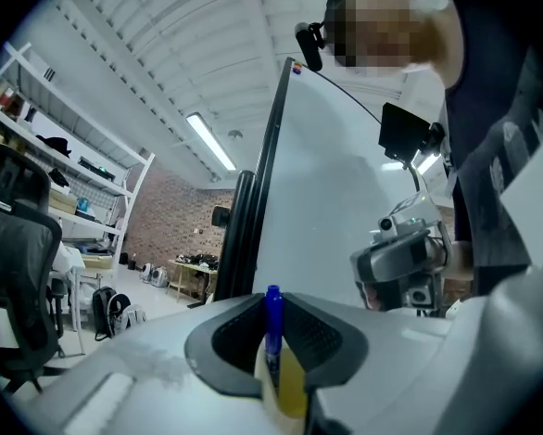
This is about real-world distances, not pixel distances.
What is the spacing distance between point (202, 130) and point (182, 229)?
2.324 meters

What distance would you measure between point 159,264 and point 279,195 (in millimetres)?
3907

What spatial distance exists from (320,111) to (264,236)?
0.335 metres

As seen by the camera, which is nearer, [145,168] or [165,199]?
[145,168]

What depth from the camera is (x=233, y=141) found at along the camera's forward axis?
212.3cm

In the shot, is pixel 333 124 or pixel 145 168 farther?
pixel 145 168

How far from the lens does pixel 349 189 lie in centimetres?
26.1

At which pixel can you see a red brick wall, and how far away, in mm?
[168, 227], 2946 mm

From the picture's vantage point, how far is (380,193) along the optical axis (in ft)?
1.046

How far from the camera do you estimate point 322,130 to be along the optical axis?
270mm

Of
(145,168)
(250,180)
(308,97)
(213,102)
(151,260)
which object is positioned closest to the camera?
(250,180)

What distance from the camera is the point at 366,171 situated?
31.1 centimetres

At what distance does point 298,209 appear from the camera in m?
0.197

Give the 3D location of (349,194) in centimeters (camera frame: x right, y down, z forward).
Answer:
(15.6, -4.7, 25.7)

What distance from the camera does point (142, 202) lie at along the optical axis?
3233mm

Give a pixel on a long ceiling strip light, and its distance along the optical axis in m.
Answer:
(211, 140), 1.632 m

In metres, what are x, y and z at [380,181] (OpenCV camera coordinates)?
(0.310, -0.104, 0.336)

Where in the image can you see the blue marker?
(272, 330)

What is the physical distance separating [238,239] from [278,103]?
0.270 m

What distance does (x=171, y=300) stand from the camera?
7.089 feet
